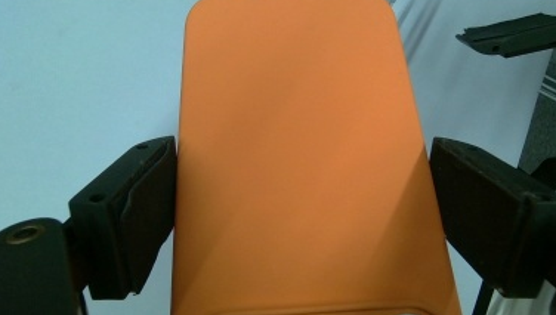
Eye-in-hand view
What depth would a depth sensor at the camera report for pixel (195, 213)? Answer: Relative to the camera, pixel (195, 213) sits at a depth of 8.3 cm.
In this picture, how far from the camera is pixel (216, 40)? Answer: From where the picture was taken, pixel (216, 40) is about 10.1 cm away.
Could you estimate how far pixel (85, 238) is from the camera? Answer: Seen from the camera, pixel (85, 238) lies at a depth of 6.5 cm.
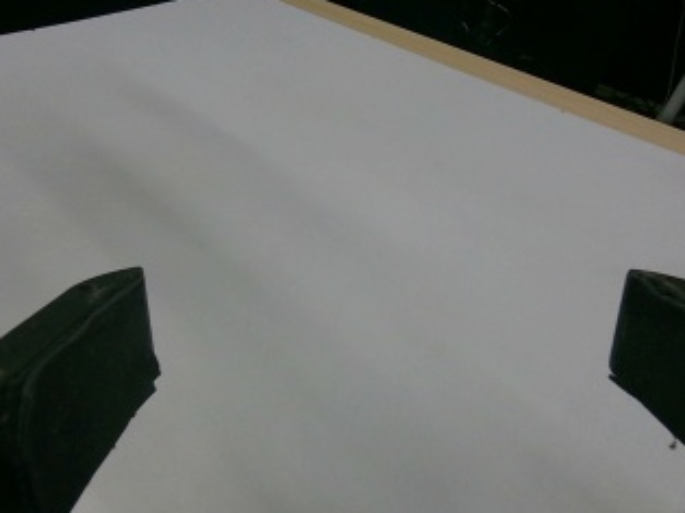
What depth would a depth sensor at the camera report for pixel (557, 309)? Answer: Relative to the camera, pixel (557, 309) sits at a depth of 22.9 cm.
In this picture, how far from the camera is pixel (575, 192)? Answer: From where the picture was taken, pixel (575, 192) is about 29.9 cm away.
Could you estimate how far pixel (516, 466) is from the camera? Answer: Seen from the camera, pixel (516, 466) lies at a depth of 17.4 cm.
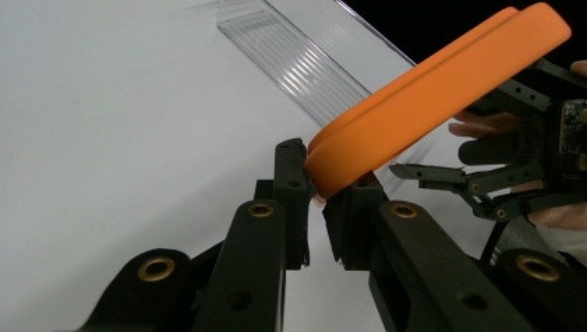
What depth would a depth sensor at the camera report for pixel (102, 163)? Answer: Relative to the camera, pixel (102, 163) sits at a depth of 23.6 cm.
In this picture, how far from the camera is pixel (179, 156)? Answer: From where the picture was taken, pixel (179, 156) is about 26.1 cm away.
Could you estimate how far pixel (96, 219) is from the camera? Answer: Seen from the camera, pixel (96, 219) lies at a depth of 21.4 cm.
